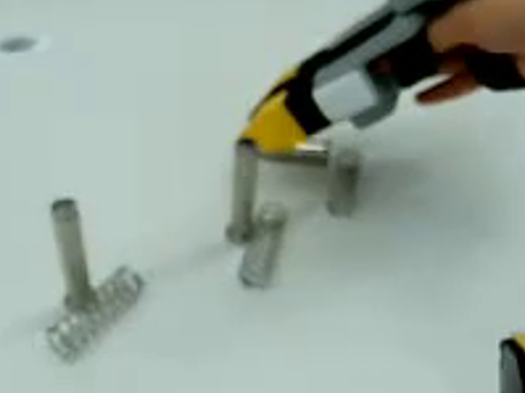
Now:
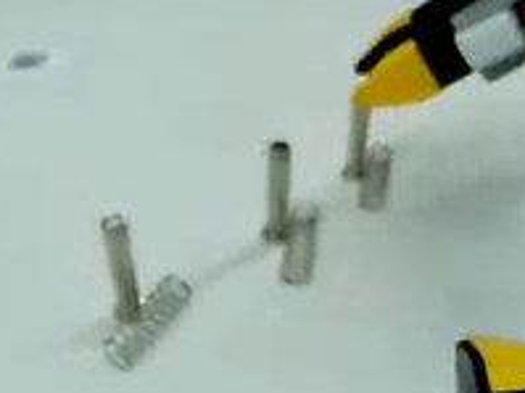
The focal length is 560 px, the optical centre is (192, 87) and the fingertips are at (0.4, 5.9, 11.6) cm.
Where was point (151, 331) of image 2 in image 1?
[98, 322]
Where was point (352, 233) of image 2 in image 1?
[319, 238]
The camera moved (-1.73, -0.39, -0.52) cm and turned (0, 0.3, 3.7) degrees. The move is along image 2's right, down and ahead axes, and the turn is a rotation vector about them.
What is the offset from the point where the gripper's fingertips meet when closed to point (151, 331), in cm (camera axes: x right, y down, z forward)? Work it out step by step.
In image 1: (98, 322)
Lens distortion: significant, but it mostly cancels in the depth
Without the rotation = (98, 322) rotated by (0, -0.3, -3.7) degrees = (110, 328)
Shift in x = 110 - 151 = -41 px
Pixels from centre = 110 - 192 = -82 px
Depth = (focal length × move right - pixels from centre × move ahead) / shift = (560 × (-1.73) - (-82) × (-0.52)) / (-41) = (-968.8 - 42.64) / (-41) = -1011.44 / (-41) = 24.7 cm
Right of the camera ≈ -1.9 cm
Down from the camera ≈ 11.5 cm
Offset = (right, down, depth) - fingertips = (-1.9, 11.5, 24.7) - (0.4, 5.9, 11.6) = (-2.3, 5.6, 13.1) cm
Would the fingertips close on that exact spot? no
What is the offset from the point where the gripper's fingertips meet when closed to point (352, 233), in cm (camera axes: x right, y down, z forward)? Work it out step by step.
In image 1: (319, 238)
Lens distortion: too large to triangulate
Estimated depth ≈ 29.3 cm
Right of the camera ≈ 8.8 cm
Down from the camera ≈ 8.1 cm
Offset = (right, down, depth) - fingertips = (8.8, 8.1, 29.3) - (0.4, 5.9, 11.6) = (8.4, 2.2, 17.7) cm
Would the fingertips close on that exact spot? no
